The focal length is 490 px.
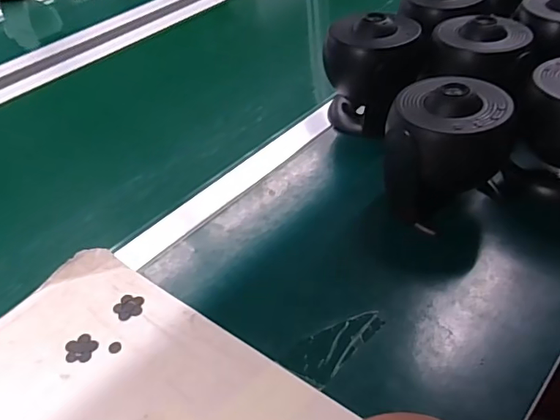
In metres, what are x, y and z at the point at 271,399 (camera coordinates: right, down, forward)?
(-0.006, 0.145, 0.365)

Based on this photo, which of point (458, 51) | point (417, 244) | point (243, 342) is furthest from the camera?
point (458, 51)

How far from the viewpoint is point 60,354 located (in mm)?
414

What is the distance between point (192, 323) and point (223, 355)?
4.5 centimetres

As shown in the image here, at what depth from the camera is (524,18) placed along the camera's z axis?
596mm

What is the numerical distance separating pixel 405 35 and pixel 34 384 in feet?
1.673

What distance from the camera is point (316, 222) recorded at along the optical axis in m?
0.529

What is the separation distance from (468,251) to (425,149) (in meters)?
0.123

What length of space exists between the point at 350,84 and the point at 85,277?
1.206 ft

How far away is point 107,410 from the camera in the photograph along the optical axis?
1.226 feet

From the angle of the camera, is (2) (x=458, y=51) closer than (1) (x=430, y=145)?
No

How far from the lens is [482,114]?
435 millimetres

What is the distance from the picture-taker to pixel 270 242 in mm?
511

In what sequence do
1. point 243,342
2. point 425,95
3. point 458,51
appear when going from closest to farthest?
1. point 243,342
2. point 425,95
3. point 458,51

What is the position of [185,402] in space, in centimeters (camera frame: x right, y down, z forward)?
(-7.2, 14.9, 37.2)

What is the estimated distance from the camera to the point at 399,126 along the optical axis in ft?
1.481

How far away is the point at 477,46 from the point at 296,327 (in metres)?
0.369

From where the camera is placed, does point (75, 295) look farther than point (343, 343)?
Yes

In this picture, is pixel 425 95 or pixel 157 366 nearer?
pixel 157 366

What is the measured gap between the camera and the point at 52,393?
389mm

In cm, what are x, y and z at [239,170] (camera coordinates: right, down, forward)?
(-4.6, -4.3, 58.8)

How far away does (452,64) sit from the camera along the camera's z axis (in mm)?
554

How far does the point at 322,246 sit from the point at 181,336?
0.554ft
